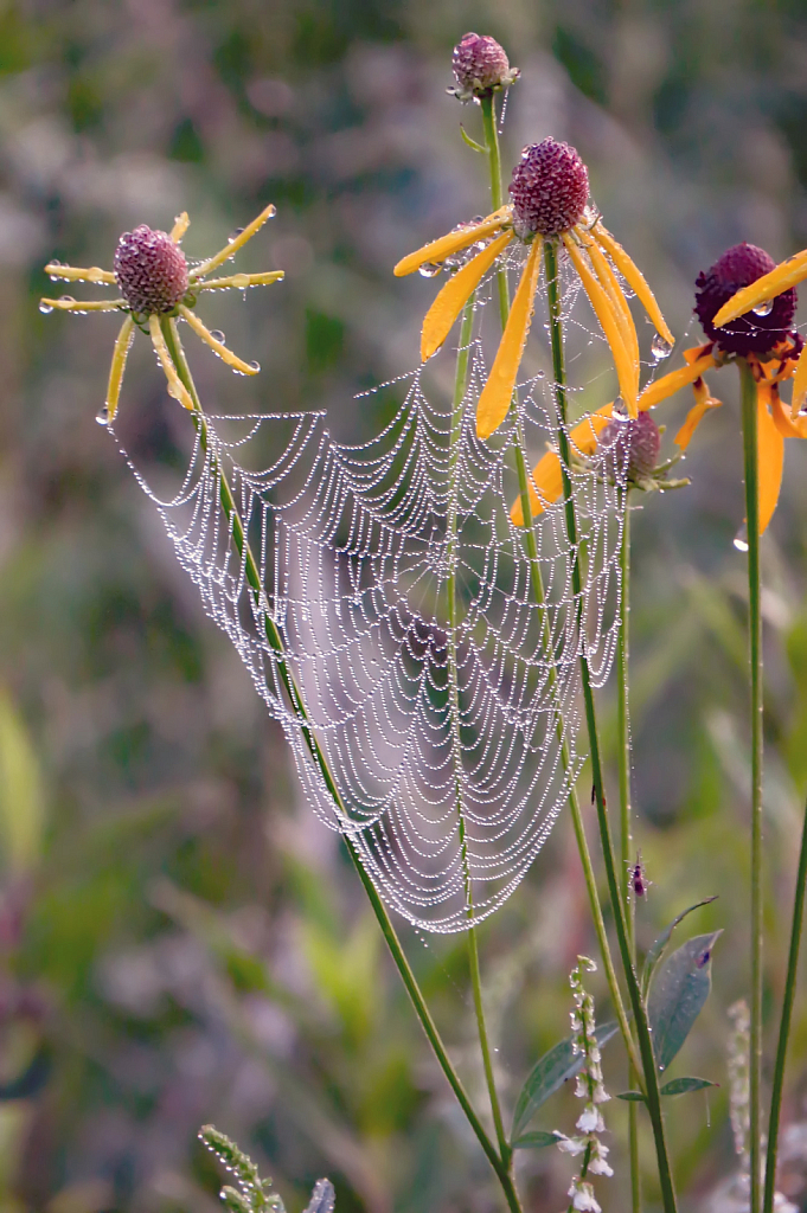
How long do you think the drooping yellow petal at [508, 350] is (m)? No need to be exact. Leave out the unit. 0.05
